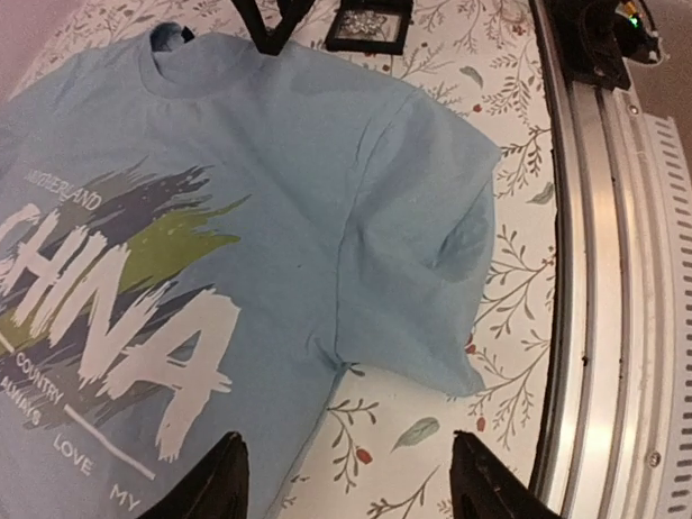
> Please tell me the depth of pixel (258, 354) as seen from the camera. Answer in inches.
8.9 in
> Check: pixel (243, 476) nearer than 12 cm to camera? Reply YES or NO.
YES
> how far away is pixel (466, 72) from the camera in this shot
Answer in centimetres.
28.2 cm
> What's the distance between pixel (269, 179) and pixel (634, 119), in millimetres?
309 mm
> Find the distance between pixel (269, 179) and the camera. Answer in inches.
10.5 in
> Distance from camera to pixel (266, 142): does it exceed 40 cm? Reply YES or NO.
NO
